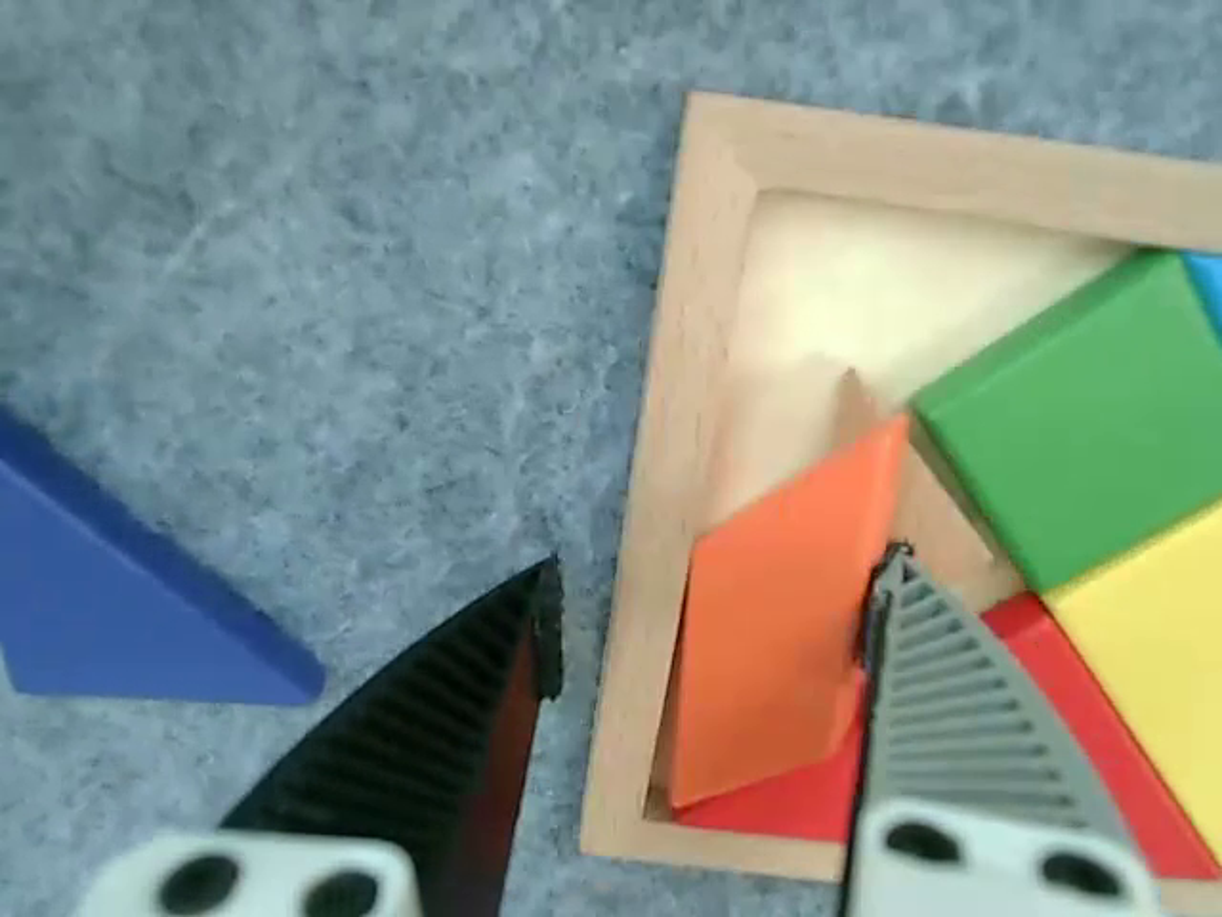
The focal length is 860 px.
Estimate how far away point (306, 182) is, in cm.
11.2
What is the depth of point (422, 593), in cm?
13.7
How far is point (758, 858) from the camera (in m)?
0.147
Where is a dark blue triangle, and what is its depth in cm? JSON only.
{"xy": [115, 602], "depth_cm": 12.4}
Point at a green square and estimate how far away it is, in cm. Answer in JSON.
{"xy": [1089, 430], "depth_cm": 11.4}
